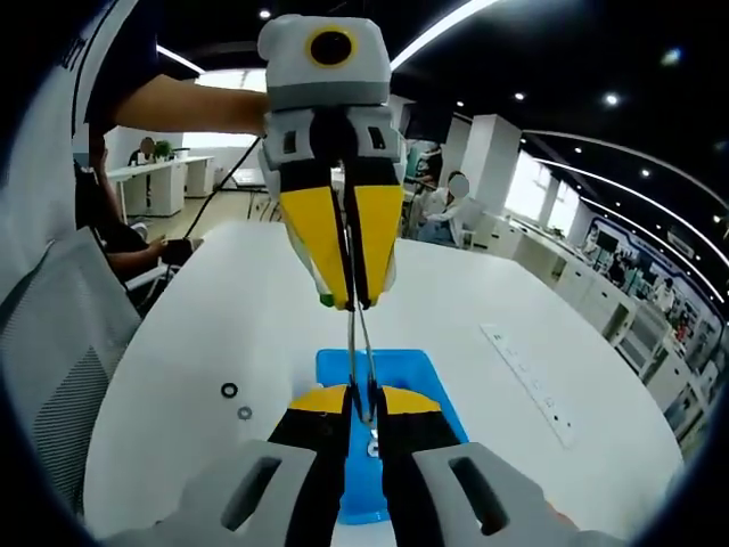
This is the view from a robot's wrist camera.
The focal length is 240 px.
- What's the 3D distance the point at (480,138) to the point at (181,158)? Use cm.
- 506.4 cm
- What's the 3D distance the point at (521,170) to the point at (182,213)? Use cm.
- 606.1 cm
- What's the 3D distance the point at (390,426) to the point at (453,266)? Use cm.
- 68.0 cm
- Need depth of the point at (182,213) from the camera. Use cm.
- 249.4 cm
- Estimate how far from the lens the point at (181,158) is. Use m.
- 2.729 m
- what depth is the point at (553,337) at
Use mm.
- 447 mm
